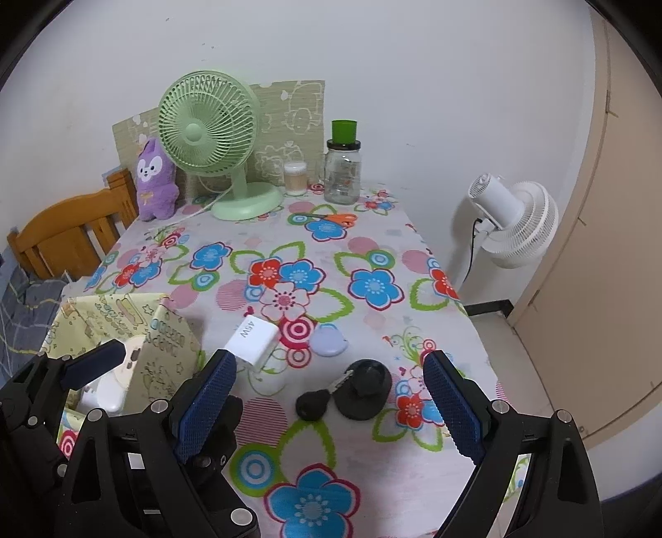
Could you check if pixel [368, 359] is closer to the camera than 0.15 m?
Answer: No
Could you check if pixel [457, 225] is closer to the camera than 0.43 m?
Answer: No
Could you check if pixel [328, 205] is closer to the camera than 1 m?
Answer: Yes
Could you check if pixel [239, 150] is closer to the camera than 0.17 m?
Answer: No
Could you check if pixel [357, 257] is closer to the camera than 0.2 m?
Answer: No
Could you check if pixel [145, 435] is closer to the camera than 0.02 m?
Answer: No
